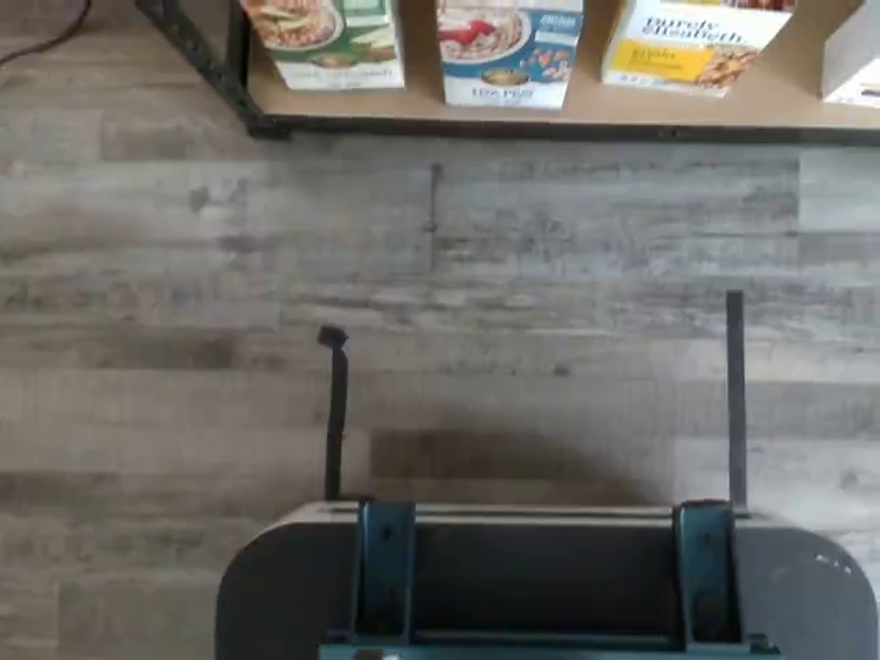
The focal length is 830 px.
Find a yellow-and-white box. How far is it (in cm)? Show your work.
Position in the image: (692, 47)
Endpoints: (608, 48), (762, 48)
Span in pixels = 762 - 608 = 154 px
Actual span: about 14.1 cm
Distance = focal length * actual span / span in pixels = 830 * 14.1 / 154 = 76.0 cm
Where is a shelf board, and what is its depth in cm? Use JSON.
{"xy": [777, 95], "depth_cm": 88.8}
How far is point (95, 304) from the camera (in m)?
1.00
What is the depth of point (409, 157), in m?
0.98
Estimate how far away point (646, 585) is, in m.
0.64
